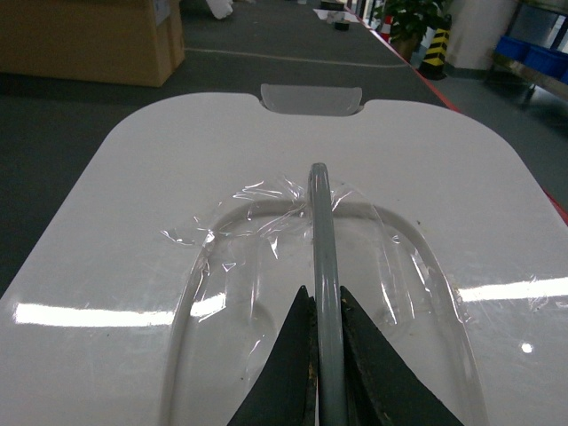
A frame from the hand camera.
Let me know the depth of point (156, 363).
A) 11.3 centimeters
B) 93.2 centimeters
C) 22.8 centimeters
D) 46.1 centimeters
A
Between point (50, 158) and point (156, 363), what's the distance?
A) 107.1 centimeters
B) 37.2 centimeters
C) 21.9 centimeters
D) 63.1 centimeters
D
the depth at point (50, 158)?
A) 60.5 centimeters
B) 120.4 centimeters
A
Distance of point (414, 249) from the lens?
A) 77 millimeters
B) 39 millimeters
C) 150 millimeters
C
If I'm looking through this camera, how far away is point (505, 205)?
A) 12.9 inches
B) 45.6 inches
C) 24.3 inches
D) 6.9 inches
D
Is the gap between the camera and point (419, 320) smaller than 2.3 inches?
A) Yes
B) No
B
